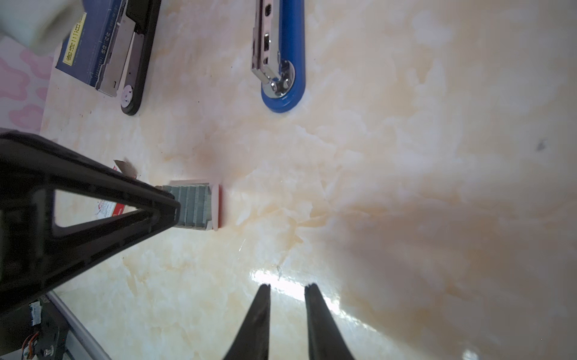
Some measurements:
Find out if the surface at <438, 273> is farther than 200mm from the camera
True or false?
false
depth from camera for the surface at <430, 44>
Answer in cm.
The depth is 11.9cm.
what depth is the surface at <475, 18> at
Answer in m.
The camera is 0.110m from the surface at <475, 18>.
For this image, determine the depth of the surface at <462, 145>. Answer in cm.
10.7cm, roughly.
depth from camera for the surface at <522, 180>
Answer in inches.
It's 3.8in away.
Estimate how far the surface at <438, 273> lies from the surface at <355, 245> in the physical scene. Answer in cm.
My estimate is 4.3cm.
